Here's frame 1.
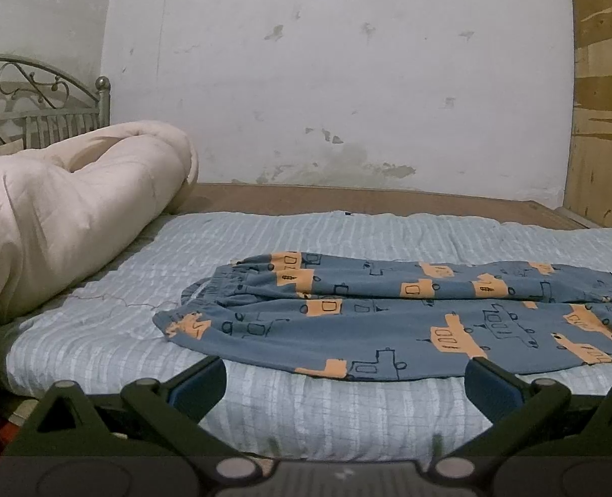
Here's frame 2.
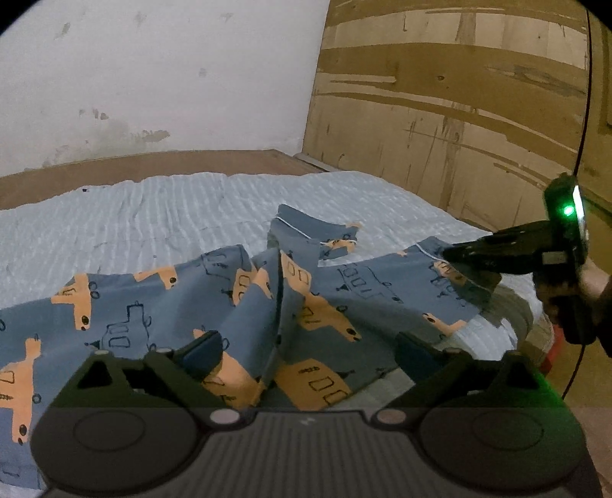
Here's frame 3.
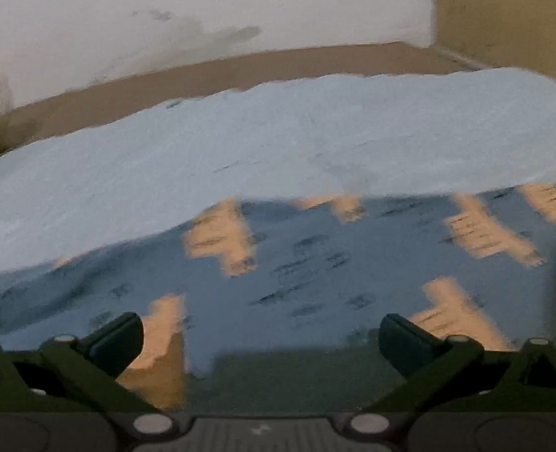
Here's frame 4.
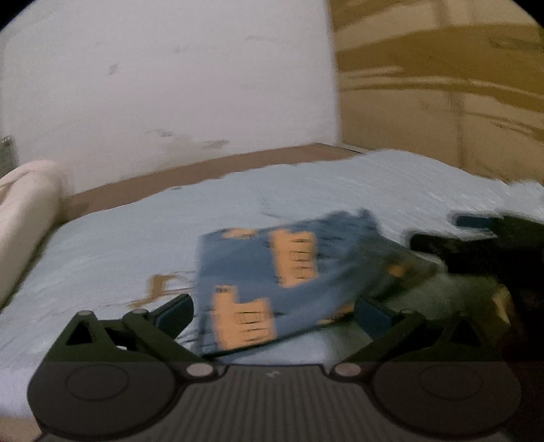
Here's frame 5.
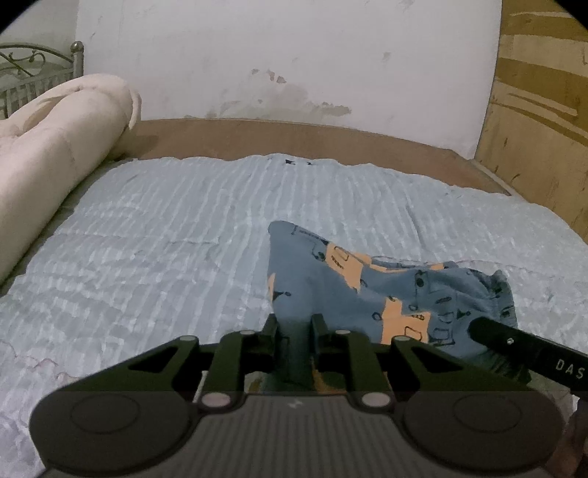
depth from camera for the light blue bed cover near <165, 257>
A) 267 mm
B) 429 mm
A)
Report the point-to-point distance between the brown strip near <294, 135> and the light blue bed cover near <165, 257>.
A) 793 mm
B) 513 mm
A)
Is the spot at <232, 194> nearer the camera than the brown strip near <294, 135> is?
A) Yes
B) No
A)
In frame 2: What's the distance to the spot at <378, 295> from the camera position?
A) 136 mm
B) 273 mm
B)
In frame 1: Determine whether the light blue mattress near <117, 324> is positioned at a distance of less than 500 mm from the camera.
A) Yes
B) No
A)
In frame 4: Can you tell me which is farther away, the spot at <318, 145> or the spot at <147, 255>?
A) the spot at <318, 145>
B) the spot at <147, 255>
A)
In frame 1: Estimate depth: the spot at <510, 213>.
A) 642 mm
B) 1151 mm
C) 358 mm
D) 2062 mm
B)
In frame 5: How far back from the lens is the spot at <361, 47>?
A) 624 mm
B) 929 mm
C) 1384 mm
B)
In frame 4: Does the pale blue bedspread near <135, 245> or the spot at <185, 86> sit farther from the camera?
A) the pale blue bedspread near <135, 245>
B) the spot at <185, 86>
B)
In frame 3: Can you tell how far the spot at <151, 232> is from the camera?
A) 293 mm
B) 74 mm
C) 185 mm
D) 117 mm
A)
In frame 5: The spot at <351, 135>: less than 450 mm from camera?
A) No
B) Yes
A)
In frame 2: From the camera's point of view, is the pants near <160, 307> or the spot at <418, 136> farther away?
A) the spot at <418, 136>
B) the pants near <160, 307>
A)
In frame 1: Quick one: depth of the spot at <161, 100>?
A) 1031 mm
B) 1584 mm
B)
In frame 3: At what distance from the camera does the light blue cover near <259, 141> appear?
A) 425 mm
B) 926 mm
A)
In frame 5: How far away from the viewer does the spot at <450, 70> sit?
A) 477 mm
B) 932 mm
B)
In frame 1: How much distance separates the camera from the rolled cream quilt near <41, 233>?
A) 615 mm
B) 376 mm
B)
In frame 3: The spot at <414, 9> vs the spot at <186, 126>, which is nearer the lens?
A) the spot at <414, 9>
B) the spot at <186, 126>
B)
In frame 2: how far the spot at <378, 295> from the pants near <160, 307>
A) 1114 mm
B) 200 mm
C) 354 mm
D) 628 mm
B)
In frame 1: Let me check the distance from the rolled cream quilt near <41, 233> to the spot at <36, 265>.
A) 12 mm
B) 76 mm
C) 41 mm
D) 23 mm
C)
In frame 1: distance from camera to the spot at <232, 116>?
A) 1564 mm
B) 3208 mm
A)
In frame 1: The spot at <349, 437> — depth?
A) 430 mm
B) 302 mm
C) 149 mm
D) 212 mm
D)
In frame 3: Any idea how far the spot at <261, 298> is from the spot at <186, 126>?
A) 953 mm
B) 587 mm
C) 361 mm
C)
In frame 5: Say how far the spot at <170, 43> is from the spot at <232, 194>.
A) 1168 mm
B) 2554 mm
A)
